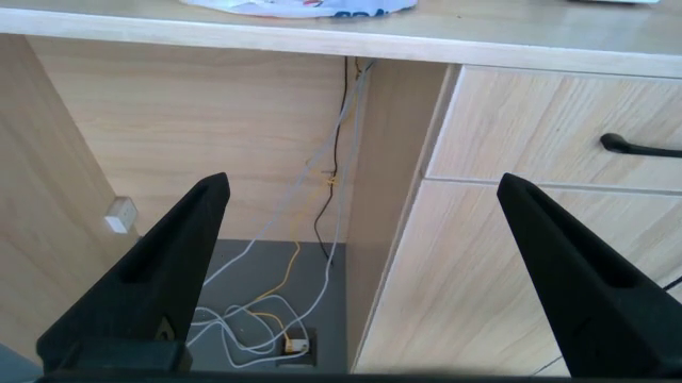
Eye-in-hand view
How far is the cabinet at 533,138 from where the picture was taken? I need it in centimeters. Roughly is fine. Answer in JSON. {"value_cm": 34}
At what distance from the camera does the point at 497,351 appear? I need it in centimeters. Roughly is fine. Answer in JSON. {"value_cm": 74}
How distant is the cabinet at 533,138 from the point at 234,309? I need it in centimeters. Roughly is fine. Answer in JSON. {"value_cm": 103}
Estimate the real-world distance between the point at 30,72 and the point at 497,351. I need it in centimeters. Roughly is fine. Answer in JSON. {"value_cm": 118}
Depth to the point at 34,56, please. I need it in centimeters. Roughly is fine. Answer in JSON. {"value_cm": 80}
